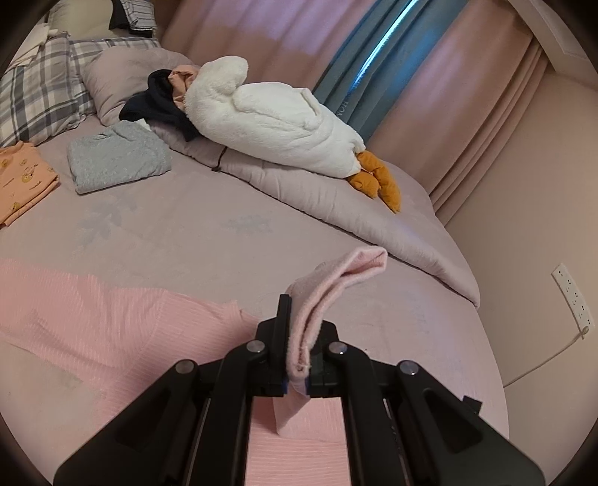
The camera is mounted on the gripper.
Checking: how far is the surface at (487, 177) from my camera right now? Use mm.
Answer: Looks like 1161 millimetres.
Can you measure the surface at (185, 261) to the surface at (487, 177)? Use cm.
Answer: My estimate is 180.1 centimetres.
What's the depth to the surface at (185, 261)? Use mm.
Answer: Estimated at 313 millimetres.
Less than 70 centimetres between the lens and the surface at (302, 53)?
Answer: no
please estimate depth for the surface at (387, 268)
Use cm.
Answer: Depth: 57.7 centimetres.
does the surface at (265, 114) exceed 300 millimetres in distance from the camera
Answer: yes
